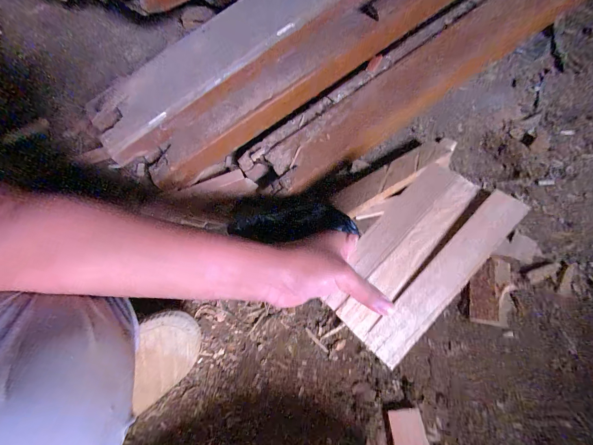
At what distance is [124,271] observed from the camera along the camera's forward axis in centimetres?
24.9

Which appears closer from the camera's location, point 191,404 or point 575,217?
point 191,404

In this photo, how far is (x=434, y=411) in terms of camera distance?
13.52 inches

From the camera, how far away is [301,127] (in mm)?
520

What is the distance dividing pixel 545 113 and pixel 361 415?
68.7 cm

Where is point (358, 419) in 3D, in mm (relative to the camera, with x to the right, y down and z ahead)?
(75, 240, 341)

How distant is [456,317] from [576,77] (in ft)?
2.163

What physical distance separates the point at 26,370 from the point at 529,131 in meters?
0.801

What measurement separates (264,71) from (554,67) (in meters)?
0.680

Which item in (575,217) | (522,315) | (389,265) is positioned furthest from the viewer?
(575,217)

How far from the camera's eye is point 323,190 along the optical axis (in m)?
0.465

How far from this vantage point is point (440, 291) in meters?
0.286

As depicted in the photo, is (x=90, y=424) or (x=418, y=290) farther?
(x=418, y=290)

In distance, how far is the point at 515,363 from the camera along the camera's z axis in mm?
366

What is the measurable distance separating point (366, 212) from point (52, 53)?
1144mm

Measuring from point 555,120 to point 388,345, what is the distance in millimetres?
631

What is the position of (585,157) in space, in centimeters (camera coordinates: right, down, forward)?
(54.3, -12.2, 52.7)

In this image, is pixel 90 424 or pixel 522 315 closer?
pixel 90 424

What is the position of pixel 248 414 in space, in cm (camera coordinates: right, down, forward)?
(-6.0, 24.0, 35.1)

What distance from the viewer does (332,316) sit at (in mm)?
408

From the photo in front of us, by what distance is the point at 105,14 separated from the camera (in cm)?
81.9

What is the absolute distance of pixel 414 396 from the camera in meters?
0.351

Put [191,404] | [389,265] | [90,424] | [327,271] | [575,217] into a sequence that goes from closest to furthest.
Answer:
[90,424]
[327,271]
[389,265]
[191,404]
[575,217]
